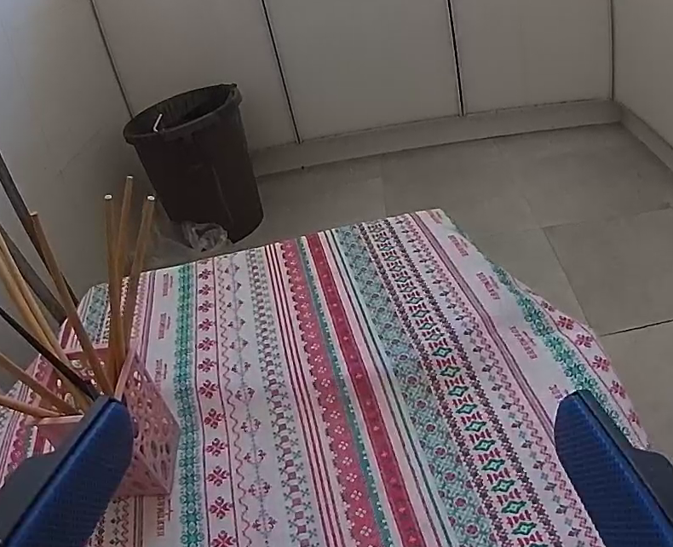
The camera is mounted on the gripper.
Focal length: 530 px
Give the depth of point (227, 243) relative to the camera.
approximately 41 in
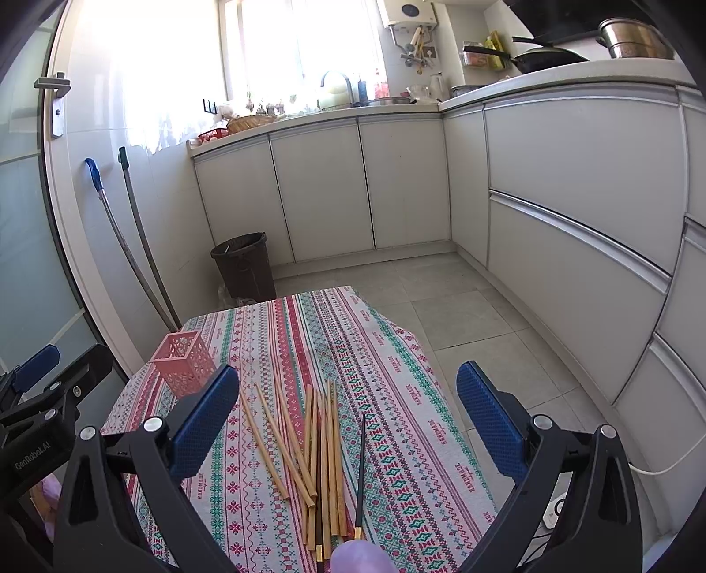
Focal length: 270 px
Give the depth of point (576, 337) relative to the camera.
approximately 20 in
